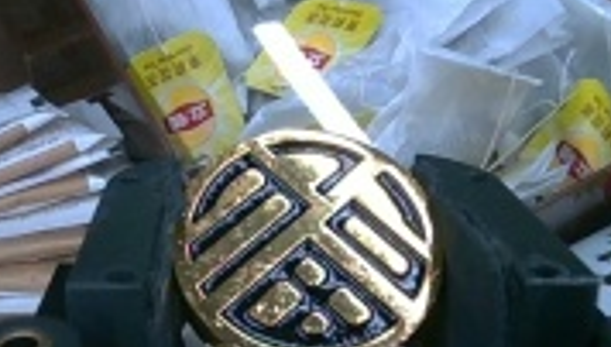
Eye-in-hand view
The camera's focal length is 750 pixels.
> Find the round knob. Give the pixel, then the depth in inches.
(303, 255), 3.6 inches
> How far away from the viewer does the surface at (166, 314) sit, in inches? Tell me briefly.
It's roughly 3.2 inches from the lens.
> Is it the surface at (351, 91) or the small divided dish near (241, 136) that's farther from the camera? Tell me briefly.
I can't see the small divided dish here.
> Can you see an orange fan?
no
